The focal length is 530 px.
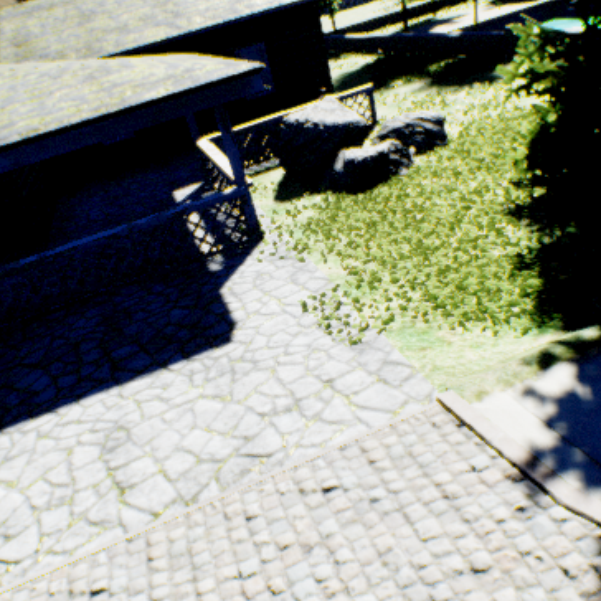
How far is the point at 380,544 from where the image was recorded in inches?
164

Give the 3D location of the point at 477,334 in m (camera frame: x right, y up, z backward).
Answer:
(2.03, -0.39, -6.16)

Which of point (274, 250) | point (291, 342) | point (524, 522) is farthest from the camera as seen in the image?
point (274, 250)

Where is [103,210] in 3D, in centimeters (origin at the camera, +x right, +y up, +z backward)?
(-537, 244, -1412)

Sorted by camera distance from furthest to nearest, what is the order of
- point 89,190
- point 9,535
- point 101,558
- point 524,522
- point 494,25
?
point 494,25 → point 89,190 → point 9,535 → point 101,558 → point 524,522

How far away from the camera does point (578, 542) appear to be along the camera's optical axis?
3.85m

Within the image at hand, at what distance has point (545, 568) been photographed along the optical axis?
3.74m

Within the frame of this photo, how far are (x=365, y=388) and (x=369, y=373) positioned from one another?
246mm

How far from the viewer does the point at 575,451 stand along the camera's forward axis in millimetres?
4442

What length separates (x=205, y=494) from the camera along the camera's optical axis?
502 cm

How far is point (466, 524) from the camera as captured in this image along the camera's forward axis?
13.6ft

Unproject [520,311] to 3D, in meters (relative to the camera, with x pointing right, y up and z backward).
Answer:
(2.58, -0.12, -6.31)

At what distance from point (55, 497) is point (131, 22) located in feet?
50.5

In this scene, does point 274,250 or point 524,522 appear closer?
point 524,522

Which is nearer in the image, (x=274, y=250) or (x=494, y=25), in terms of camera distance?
(x=274, y=250)

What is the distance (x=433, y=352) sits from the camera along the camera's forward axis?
6.06 metres

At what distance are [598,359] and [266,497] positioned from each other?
347 centimetres

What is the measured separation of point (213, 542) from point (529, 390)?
10.6 feet

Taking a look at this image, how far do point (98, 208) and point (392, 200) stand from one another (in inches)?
337

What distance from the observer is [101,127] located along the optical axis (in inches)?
303

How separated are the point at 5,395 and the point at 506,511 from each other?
655 centimetres

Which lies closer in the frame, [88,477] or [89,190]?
[88,477]

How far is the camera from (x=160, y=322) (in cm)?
807
